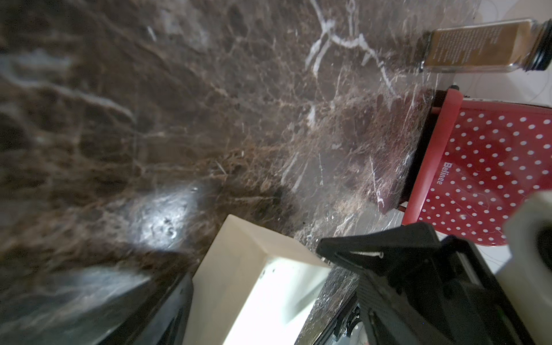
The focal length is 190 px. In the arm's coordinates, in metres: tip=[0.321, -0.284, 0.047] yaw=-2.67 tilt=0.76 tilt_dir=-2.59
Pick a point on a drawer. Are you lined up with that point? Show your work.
Drawer: at (239, 257)
Going straight down, the gripper lands at: (273, 281)
Error right in the image ≈ -0.010 m
Error up in the image ≈ 0.013 m
Image right, in the arm's axes = (cos(yaw), sin(yaw)) = (cos(-2.67), sin(-2.67)) = (-0.891, -0.454)
Image up, in the arm's axes = (-sin(yaw), cos(yaw)) = (0.454, -0.891)
Move = error right × image right + error up × image up = -0.010 × (-0.891, -0.454) + 0.013 × (0.454, -0.891) = (0.015, -0.007) m
Goal = tip + move = (0.321, -0.284) + (0.015, -0.007) = (0.336, -0.291) m
Length of the move = √(0.015² + (-0.007)²) = 0.017 m
Lined up (within 0.02 m)? 0.017 < 0.02, so yes
